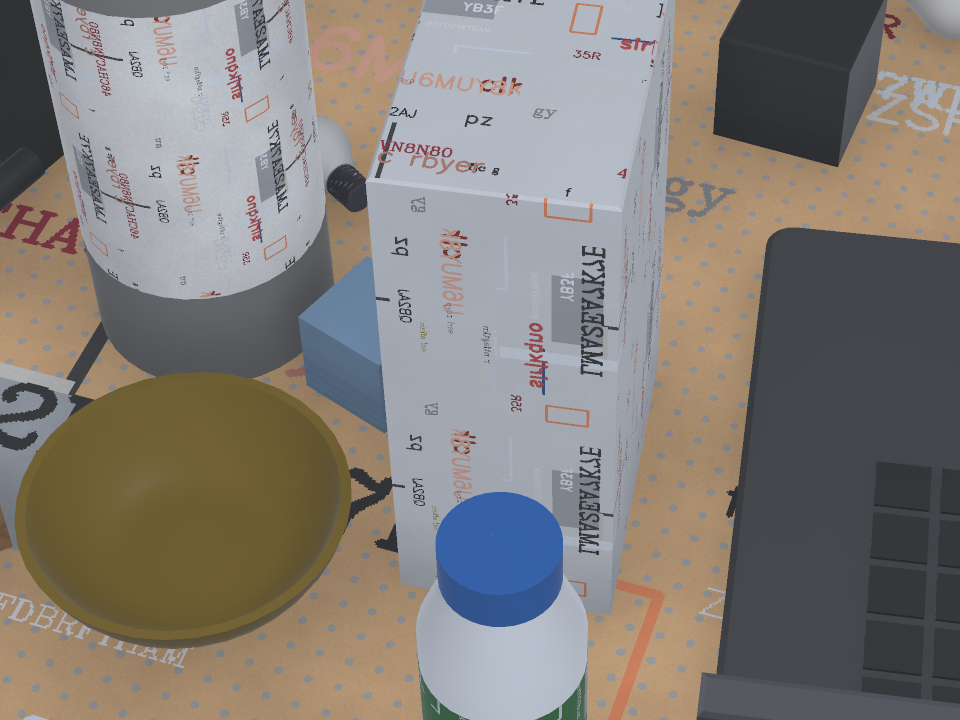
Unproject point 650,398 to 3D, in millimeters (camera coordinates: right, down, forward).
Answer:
(52, 12, 713)

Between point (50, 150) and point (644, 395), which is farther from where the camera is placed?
point (50, 150)

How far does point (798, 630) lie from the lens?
25.45 inches

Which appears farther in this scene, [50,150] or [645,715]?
[50,150]

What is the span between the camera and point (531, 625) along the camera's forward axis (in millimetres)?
547

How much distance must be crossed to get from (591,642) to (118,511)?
0.479ft

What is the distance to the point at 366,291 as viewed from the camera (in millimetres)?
708

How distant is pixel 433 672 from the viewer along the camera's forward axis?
22.11 inches

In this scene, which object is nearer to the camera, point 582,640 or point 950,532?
point 582,640

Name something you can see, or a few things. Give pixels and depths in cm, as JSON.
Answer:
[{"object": "box", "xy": [523, 266], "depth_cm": 56.2}, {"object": "bowl", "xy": [183, 509], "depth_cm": 69.0}]

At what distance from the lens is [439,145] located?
55.6cm

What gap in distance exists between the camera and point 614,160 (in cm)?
55.2

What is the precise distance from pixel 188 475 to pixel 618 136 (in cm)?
20.4

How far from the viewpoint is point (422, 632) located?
564 mm

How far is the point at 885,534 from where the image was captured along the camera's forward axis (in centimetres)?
66.6

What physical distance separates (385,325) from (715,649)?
0.15 metres

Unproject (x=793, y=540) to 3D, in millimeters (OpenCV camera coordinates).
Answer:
(90, 52, 667)

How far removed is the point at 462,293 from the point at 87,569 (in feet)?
0.54
